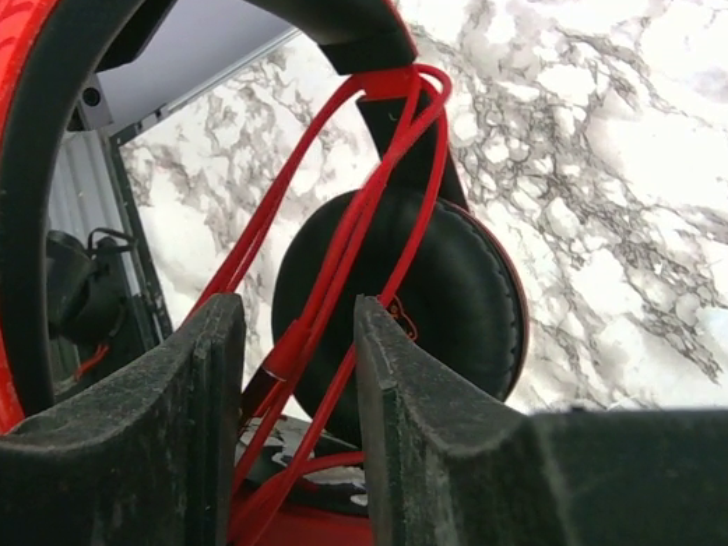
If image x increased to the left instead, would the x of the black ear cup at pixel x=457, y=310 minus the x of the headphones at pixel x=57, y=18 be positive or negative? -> Negative
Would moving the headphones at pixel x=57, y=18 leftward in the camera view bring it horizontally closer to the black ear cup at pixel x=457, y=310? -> No
